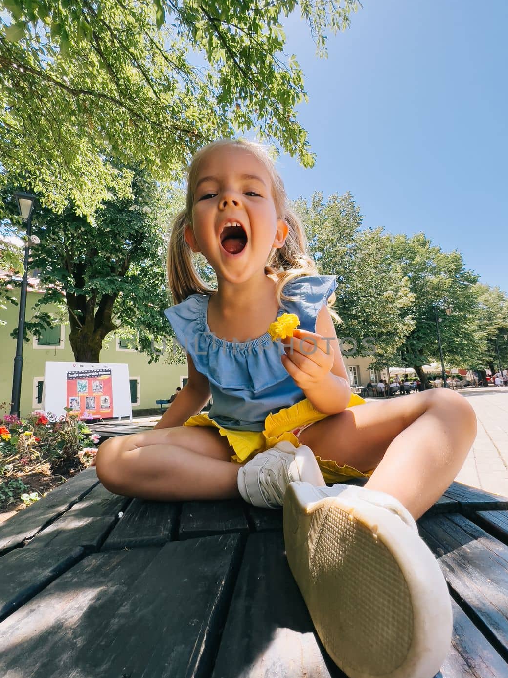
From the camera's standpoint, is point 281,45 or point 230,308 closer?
point 230,308

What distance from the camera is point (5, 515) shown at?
118 inches

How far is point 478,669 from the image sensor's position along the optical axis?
1.55 ft

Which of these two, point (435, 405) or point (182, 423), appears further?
point (182, 423)

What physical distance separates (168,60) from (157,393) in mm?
17977

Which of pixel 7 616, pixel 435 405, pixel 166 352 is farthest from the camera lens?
pixel 166 352

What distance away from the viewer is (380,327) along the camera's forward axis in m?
15.7

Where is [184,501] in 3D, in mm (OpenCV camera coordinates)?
(-259, 607, 1334)

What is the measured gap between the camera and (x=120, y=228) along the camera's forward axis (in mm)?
10619

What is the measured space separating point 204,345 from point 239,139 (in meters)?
1.00

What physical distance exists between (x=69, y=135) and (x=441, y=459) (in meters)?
5.58

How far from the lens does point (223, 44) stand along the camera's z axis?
363 centimetres

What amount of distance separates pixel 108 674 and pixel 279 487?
64cm

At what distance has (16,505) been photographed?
10.5 feet

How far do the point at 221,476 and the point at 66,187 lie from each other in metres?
6.31

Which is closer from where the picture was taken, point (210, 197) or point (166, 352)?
point (210, 197)

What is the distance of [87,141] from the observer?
17.1 ft

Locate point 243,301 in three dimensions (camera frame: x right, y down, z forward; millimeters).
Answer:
(-46, -168, 1607)

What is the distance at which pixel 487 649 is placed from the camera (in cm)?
51

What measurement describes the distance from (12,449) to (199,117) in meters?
4.66

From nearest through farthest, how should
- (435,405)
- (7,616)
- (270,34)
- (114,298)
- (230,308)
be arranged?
(7,616) → (435,405) → (230,308) → (270,34) → (114,298)

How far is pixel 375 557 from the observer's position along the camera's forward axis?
464 mm

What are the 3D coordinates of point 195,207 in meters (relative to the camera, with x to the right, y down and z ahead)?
(-0.24, -0.55, 1.50)
